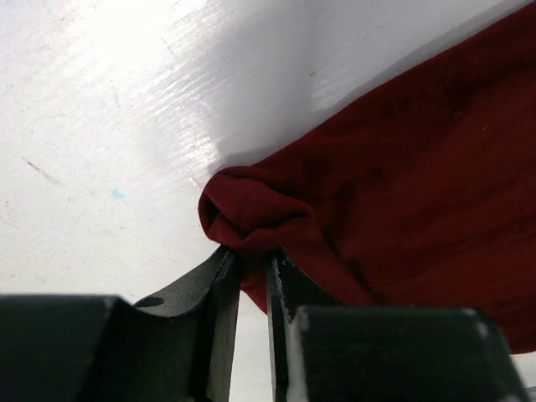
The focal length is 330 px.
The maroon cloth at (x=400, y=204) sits 6.2 inches from the camera.
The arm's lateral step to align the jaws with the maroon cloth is 2.8 inches to the right.
